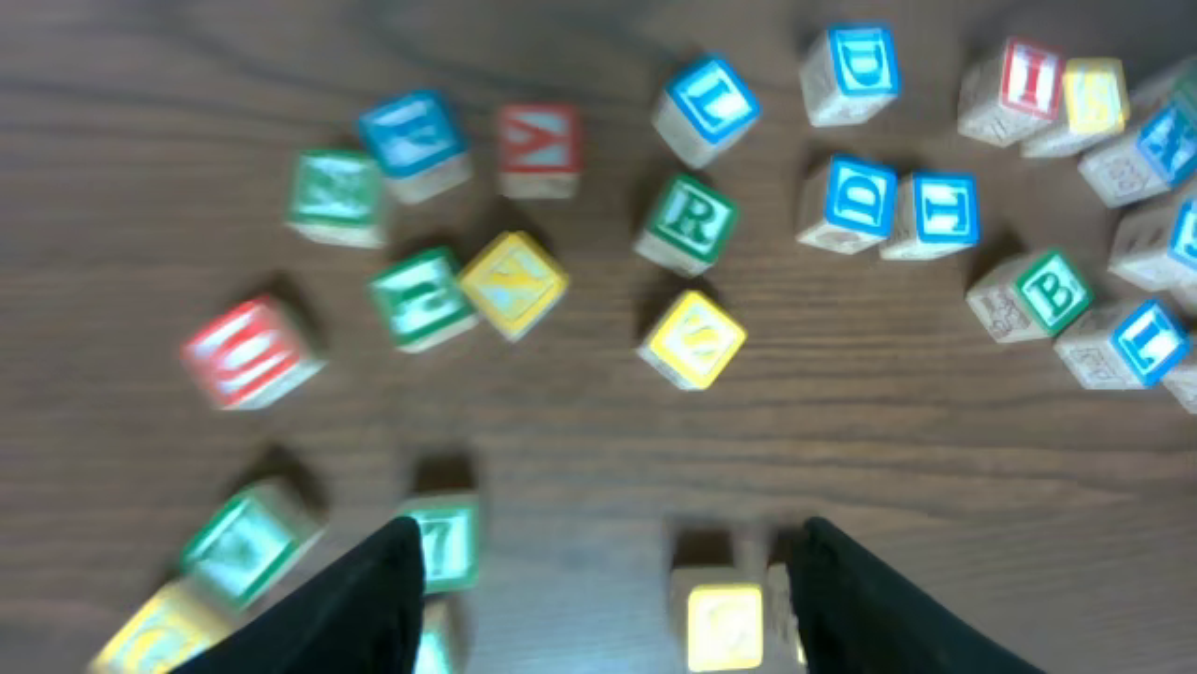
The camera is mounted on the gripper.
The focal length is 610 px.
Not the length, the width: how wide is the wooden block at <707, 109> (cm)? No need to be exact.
4
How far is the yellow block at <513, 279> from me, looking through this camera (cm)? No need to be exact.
24
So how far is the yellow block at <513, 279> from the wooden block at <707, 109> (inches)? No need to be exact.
4
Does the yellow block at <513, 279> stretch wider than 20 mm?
yes
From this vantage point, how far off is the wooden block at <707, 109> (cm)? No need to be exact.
26
